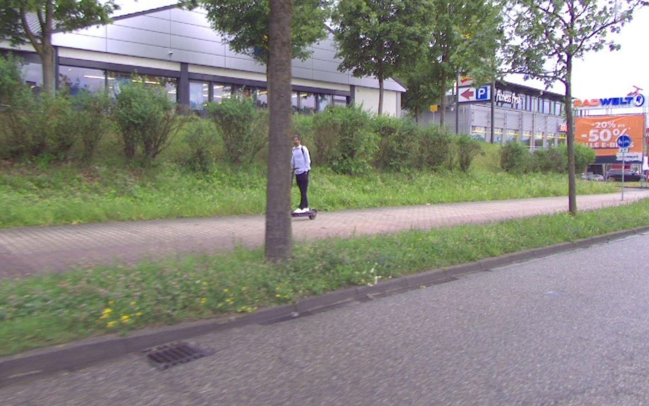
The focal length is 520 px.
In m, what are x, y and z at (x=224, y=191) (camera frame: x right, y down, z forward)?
(-2.58, -0.29, 13.29)

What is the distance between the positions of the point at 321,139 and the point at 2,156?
10849mm

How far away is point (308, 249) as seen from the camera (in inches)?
289

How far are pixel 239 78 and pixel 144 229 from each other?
65.3 ft

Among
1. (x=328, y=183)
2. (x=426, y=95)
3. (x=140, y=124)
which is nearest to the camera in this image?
(x=140, y=124)

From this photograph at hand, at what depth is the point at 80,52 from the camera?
22.4 m

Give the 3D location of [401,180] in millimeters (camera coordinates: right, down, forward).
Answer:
(3141, -911, 21923)

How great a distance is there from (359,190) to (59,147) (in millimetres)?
10335

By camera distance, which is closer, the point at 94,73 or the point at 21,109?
the point at 21,109

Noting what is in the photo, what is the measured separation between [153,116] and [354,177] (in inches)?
343

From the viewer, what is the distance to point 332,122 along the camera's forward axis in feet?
68.5

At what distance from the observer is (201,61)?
87.1ft

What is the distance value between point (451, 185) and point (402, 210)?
31.0 ft

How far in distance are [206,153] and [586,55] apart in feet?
36.2

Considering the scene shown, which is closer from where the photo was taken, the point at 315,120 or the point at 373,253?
the point at 373,253

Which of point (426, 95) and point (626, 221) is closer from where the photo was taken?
point (626, 221)

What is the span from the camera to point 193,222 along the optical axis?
11292 mm

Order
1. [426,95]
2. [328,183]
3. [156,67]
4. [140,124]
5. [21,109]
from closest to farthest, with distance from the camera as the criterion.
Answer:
1. [21,109]
2. [140,124]
3. [328,183]
4. [156,67]
5. [426,95]

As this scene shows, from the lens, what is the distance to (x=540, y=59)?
12.9m

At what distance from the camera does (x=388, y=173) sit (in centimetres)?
2210

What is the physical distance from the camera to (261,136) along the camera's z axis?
17713 millimetres

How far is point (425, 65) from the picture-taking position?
34.1 m

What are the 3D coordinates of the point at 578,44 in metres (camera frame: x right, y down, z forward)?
(6.11, -3.71, 12.94)
